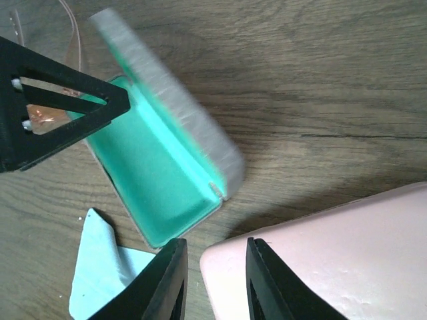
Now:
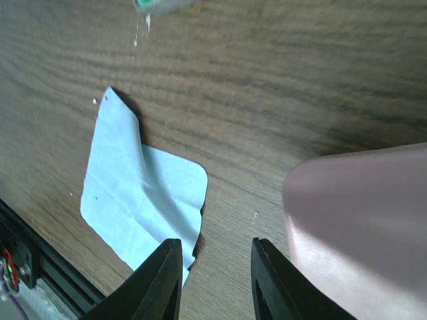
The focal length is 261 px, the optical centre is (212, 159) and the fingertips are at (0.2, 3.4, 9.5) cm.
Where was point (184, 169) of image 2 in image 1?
[147, 260]
